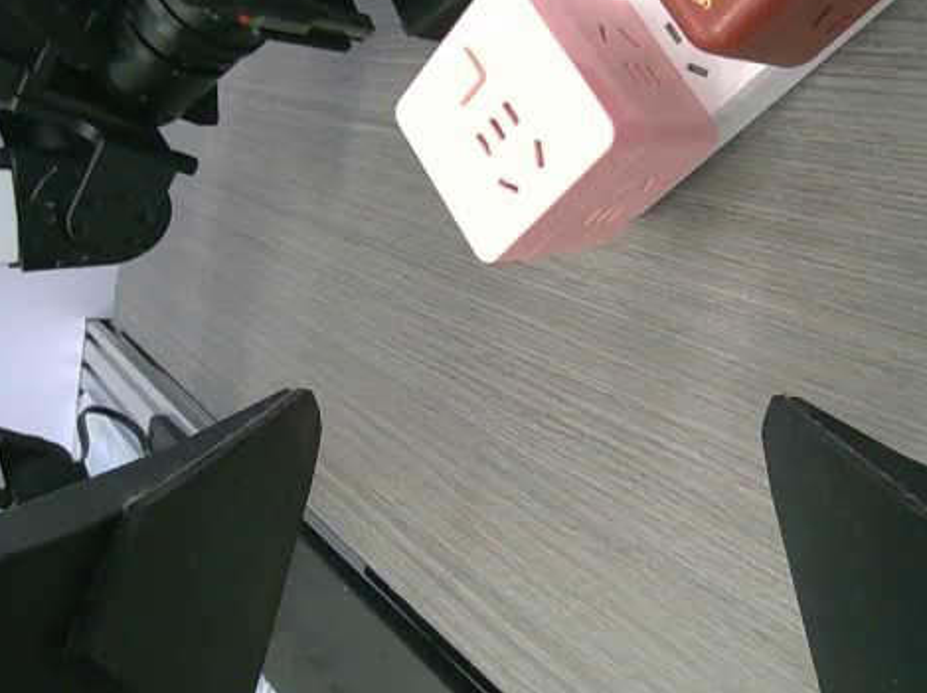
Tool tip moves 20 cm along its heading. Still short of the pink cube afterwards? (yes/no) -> No
